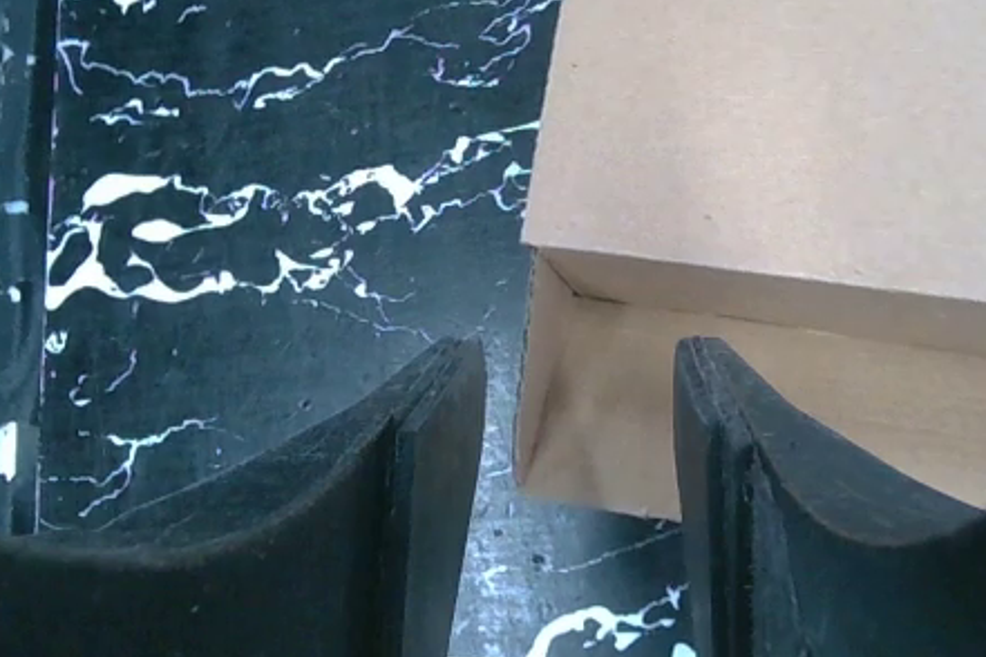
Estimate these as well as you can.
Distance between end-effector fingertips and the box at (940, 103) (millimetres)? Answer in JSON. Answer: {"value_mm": 91}
